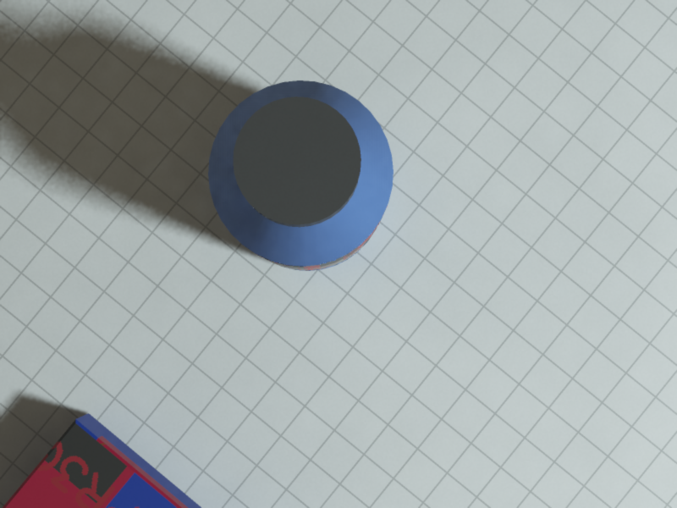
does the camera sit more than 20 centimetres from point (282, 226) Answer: Yes
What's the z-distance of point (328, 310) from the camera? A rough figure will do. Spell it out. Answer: Fifty centimetres
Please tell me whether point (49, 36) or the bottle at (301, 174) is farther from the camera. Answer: Point (49, 36)
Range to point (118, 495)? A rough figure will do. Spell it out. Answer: Forty-seven centimetres
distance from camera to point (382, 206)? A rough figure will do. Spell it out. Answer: Forty-two centimetres
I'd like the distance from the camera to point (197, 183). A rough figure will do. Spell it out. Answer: Fifty centimetres
